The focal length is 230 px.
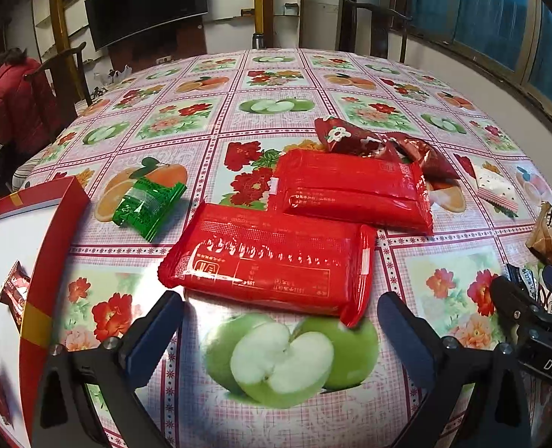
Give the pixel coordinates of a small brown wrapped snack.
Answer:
(15, 289)

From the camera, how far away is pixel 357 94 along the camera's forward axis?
268 mm

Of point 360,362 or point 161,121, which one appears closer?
point 360,362

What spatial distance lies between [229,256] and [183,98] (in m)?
0.277

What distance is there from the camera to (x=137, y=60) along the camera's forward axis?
5.200 feet

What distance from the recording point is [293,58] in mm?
382

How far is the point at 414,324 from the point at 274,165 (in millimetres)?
142

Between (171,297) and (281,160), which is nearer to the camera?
(171,297)

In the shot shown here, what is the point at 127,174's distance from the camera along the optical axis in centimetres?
17.6

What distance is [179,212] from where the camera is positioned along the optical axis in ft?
0.484

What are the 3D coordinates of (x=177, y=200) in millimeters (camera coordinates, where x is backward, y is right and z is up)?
(-141, -65, 15)

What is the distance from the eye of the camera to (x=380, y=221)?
13.0 centimetres

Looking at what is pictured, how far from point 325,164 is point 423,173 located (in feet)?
0.288

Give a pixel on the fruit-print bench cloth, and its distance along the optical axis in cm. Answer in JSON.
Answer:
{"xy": [282, 416], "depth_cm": 7.6}

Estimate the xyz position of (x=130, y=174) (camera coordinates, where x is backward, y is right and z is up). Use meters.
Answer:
(-0.176, -0.132, 0.045)

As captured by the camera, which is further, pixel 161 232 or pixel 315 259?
pixel 161 232

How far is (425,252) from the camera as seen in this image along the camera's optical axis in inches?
4.83

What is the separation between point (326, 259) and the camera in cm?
10.8

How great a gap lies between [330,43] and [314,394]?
2.369 meters
